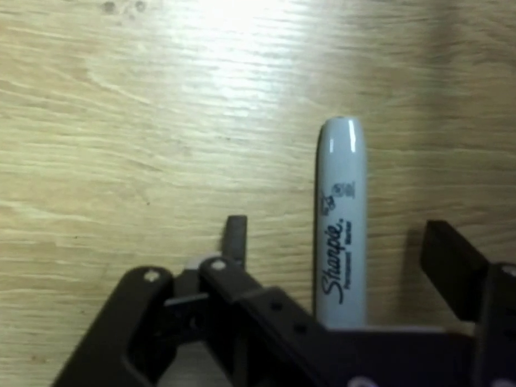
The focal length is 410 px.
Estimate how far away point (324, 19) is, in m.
0.166
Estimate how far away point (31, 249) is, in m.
0.162
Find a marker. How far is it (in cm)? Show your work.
Location: (341, 158)
Endpoints: (315, 222), (366, 222)
Size in pixels = 366 - 315 = 51 px
True size ~ 2.0 cm
Depth = focal length * true size / size in pixels = 410 * 2.0 / 51 = 16.1 cm
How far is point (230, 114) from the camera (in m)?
0.165
